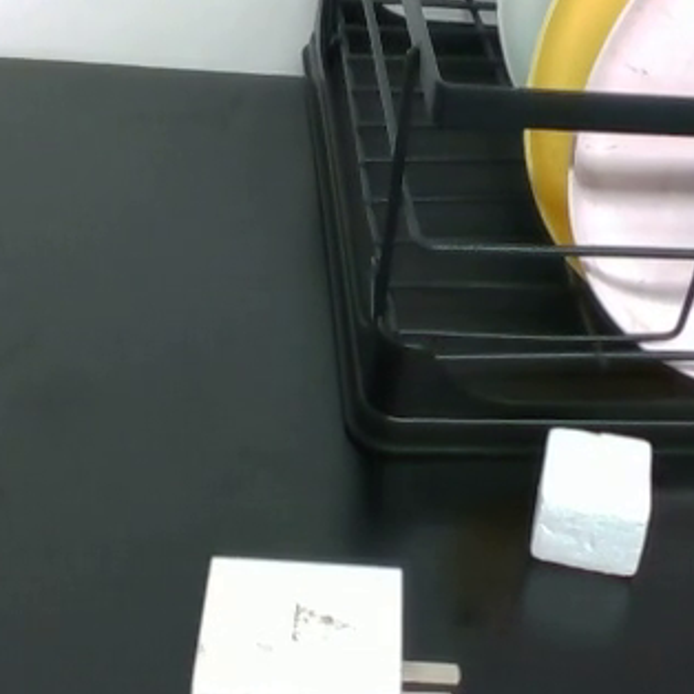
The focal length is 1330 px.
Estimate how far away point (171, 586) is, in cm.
39.6
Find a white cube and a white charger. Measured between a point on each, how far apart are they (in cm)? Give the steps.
White cube: at (595, 487), depth ≈ 41.7 cm
White charger: at (299, 668), depth ≈ 34.2 cm
Gap across the image ≈ 9.3 cm
Depth gap = 41.7 - 34.2 = 7.5 cm
Straight-line distance = sqrt(gap across the image^2 + depth gap^2) = sqrt(9.3^2 + 7.5^2) = 11.9 cm
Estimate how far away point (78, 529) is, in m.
0.410
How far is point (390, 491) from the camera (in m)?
0.440
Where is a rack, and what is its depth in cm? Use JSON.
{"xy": [476, 343], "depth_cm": 48.9}
